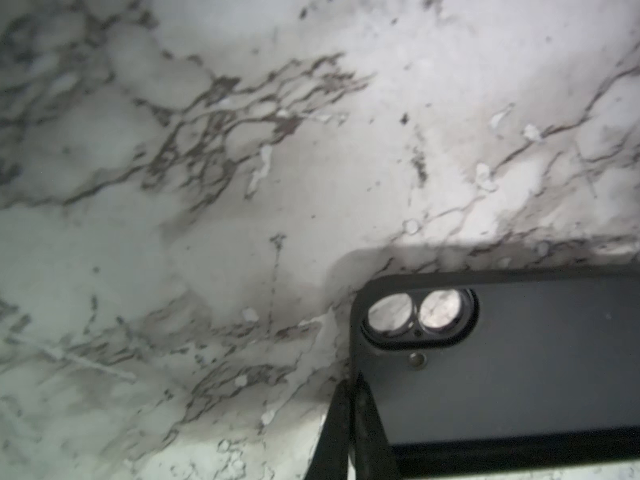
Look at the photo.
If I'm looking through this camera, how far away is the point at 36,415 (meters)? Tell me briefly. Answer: In this image, the depth of the point at 36,415 is roughly 0.100 m.
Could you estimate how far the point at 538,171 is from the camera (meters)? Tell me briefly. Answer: From the viewpoint of this photo, the point at 538,171 is 0.080 m away.
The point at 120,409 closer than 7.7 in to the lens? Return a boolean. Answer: true
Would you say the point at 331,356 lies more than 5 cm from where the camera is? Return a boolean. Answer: true
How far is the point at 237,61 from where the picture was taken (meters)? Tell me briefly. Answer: The camera sees the point at 237,61 at a depth of 0.076 m.
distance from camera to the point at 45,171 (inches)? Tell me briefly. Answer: The z-distance from the camera to the point at 45,171 is 3.3 in.
